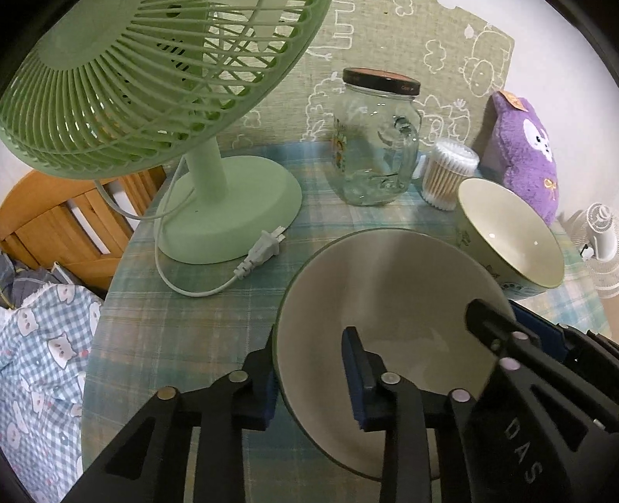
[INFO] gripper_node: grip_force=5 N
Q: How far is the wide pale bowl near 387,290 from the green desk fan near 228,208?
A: 6 inches.
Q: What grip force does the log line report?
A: The log line reports a grip force of 5 N.
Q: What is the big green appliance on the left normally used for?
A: Blowing air to cool people
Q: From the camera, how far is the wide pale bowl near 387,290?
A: 6 inches.
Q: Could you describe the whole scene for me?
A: A table with a plaid cloth holds a green fan, a lidded glass jar with a handle, a tub of cotton swabs, two bowls and a purple plush toy. Black gripper parts reach in from the bottom and right, close to the larger bowl. Wooden furniture and a checked fabric are visible on the left, and a white fan stands in the background on the right.
